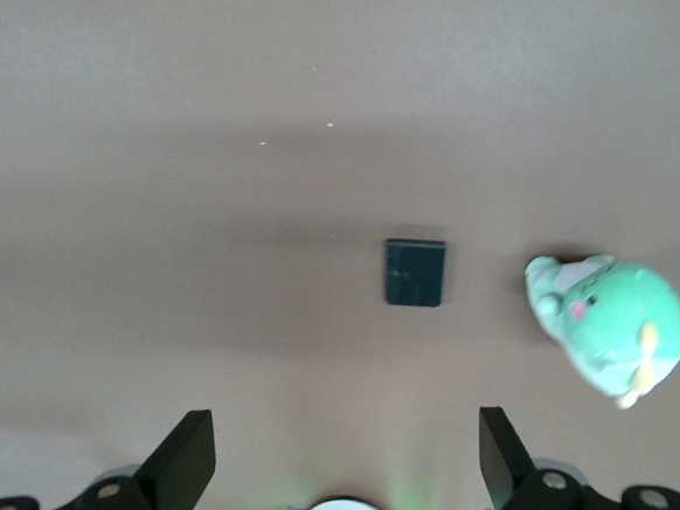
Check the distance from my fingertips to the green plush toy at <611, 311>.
About 30.8 cm from the green plush toy at <611, 311>.
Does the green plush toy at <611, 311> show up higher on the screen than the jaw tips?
Yes.
